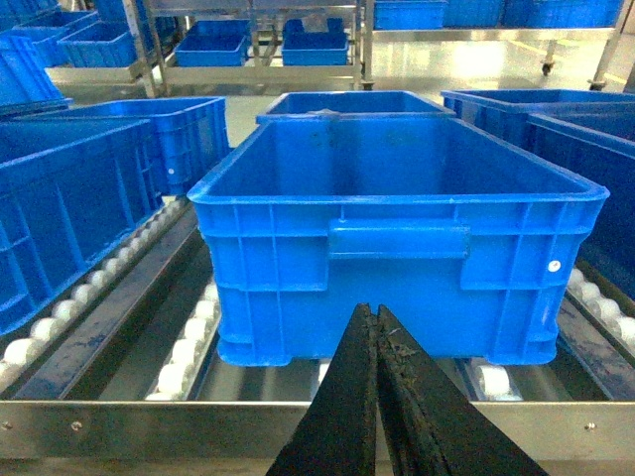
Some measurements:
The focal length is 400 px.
### Estimate the distance from the camera to pixel (341, 297).
Roughly 326 millimetres

### Estimate how far from the lens pixel (197, 103) is.
Roughly 1101 millimetres

### From the camera, how far is pixel (444, 324)?
Roughly 341 millimetres

